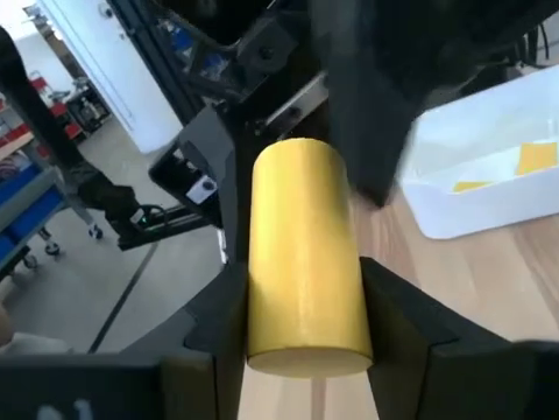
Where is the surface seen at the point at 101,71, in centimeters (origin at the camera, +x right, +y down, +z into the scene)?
(-180.4, -139.9, 371.5)

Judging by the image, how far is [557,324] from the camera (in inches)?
11.05

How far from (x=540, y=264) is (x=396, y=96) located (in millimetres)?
308

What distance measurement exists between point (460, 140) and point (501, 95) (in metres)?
0.060

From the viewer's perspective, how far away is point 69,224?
11.193ft

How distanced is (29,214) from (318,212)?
299.9cm

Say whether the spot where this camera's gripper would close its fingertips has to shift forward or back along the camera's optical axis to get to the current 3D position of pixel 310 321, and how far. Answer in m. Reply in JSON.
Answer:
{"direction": "back", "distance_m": 0.030}

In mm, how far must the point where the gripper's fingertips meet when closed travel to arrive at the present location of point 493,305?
270

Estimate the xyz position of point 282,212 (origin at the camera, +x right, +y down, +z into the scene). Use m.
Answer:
(0.001, 0.001, 0.094)

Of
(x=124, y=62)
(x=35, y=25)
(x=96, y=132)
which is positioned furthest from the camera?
(x=96, y=132)

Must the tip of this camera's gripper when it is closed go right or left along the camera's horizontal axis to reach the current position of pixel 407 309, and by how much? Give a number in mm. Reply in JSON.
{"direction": "right", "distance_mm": 20}

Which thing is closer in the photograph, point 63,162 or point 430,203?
point 430,203

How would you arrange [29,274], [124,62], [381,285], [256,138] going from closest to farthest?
[381,285]
[256,138]
[29,274]
[124,62]

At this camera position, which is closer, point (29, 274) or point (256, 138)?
point (256, 138)

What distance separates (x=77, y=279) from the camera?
8.046 ft

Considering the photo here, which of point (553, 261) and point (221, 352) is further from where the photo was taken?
point (553, 261)

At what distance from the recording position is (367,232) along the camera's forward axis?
1.466ft

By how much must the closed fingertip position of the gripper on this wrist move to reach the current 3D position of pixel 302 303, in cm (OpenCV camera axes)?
(0.0, 0.1, -2.8)

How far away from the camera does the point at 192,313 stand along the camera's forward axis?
71 millimetres

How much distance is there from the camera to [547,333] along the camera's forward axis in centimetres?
27.8

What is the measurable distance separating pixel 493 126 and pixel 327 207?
418 mm

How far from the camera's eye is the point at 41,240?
303.1cm

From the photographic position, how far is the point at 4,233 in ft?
7.632

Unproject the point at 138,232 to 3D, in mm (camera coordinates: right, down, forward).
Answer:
(-260, 42, 677)

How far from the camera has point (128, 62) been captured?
145.67 inches

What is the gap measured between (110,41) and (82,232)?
6.238ft

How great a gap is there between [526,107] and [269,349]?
18.08 inches
